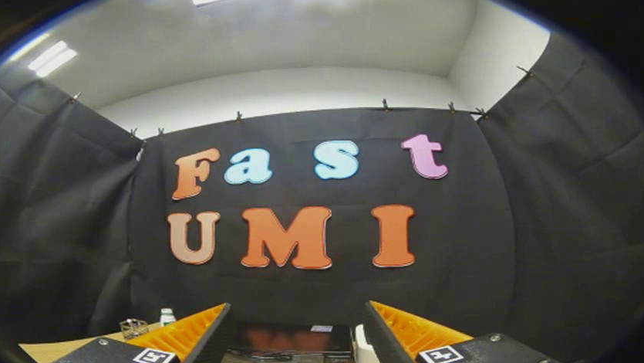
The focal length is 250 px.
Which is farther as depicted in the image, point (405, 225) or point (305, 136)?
point (305, 136)

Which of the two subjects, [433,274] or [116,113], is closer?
[433,274]

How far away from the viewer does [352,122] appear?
1.140m

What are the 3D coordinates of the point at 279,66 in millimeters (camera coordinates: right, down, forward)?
(-411, -1416, 2404)

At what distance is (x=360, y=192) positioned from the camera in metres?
0.992

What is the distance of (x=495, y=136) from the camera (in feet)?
3.363

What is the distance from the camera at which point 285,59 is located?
2.313 meters

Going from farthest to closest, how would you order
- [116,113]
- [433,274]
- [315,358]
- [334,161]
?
1. [116,113]
2. [334,161]
3. [433,274]
4. [315,358]

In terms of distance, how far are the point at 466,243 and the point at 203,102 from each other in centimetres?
241.8

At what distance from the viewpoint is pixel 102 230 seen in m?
0.852

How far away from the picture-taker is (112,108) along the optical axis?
2179 mm

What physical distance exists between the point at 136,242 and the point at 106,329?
1.785 feet

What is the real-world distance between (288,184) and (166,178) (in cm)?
65.9

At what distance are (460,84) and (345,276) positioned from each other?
2747 millimetres

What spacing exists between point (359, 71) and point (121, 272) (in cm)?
275.6

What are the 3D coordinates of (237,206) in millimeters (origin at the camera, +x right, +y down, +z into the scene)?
(-352, 114, 1012)

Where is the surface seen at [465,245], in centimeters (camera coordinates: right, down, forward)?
(58.2, 26.5, 86.5)

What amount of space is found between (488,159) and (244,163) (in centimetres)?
111.4

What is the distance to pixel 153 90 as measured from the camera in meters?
2.274

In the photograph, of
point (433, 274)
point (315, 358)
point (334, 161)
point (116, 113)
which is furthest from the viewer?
point (116, 113)

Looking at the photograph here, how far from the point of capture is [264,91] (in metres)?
2.206

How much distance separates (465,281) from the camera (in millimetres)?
807
